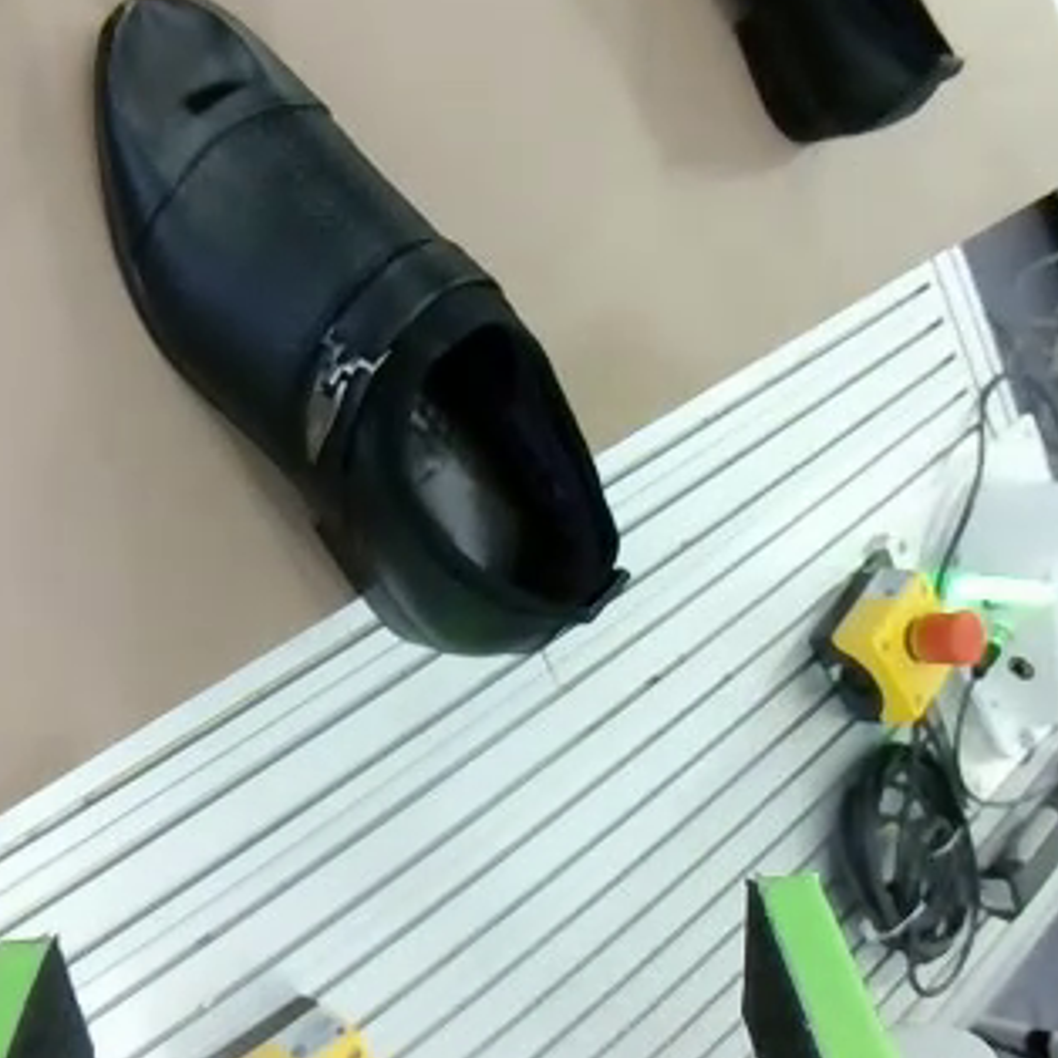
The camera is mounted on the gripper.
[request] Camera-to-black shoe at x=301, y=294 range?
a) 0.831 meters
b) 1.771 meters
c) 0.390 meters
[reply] c)
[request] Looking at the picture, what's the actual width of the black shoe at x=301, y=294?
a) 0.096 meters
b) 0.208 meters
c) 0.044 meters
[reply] a)
